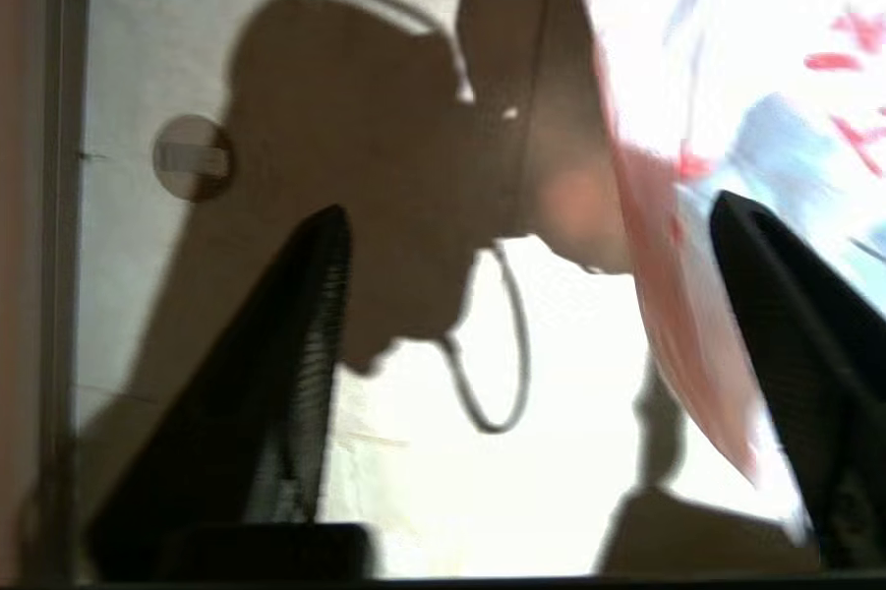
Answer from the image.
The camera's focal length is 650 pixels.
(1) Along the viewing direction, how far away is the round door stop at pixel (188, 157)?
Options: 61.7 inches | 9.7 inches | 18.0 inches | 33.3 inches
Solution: 18.0 inches
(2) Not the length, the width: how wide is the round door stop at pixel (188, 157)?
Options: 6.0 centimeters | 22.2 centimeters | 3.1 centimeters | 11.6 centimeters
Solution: 6.0 centimeters
